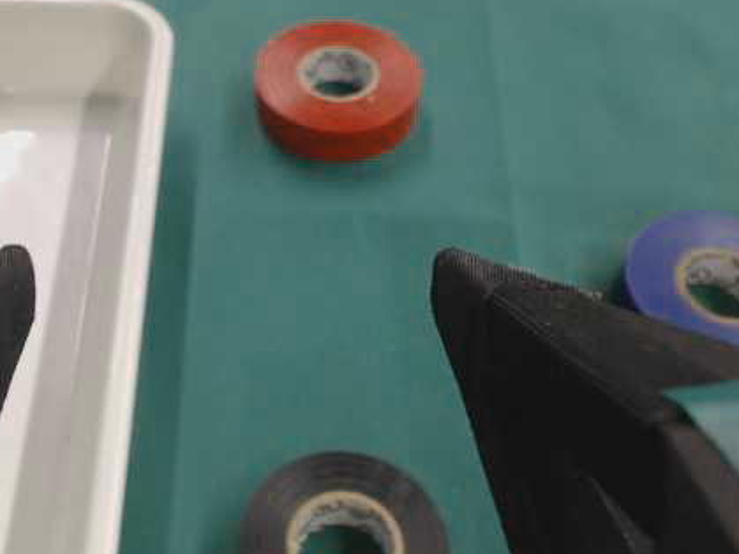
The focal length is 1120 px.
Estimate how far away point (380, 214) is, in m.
0.47
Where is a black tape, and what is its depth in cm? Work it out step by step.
Location: (320, 486)
Endpoints: (244, 530), (445, 530)
Span in the image = 445 - 244 = 201 px
Physical span ≈ 6.5 cm
Depth = focal length · physical span / span in the image = 1120 · 6.5 / 201 = 36.2 cm
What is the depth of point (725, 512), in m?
0.09
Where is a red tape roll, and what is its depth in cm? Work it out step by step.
Location: (339, 83)
Endpoints: (256, 90), (420, 90)
Span in the image = 420 - 256 = 164 px
Physical span ≈ 7.3 cm
Depth = focal length · physical span / span in the image = 1120 · 7.3 / 164 = 49.9 cm
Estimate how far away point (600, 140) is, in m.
0.51
